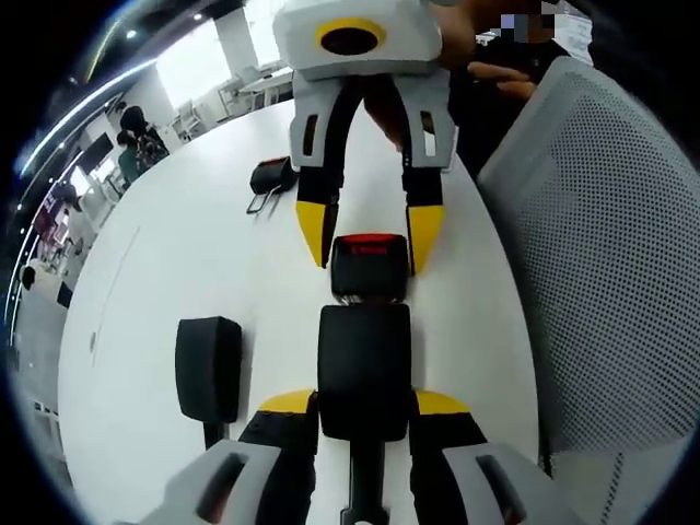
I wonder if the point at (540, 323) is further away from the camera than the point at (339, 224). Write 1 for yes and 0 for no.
0
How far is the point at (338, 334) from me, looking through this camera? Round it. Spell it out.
Eleven centimetres
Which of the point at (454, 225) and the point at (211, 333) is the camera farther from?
The point at (454, 225)
